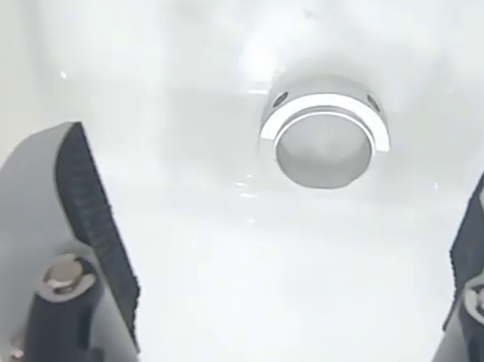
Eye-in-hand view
What's the minimum gripper opening that fits around the round metal flange at column 323, row 133?
(a) 4.5 centimetres (b) 8.8 centimetres
(a)
Depth to the round metal flange at column 323, row 133, please.
(a) 4.2 centimetres (b) 9.0 centimetres (c) 19.1 centimetres (d) 40.8 centimetres
(c)
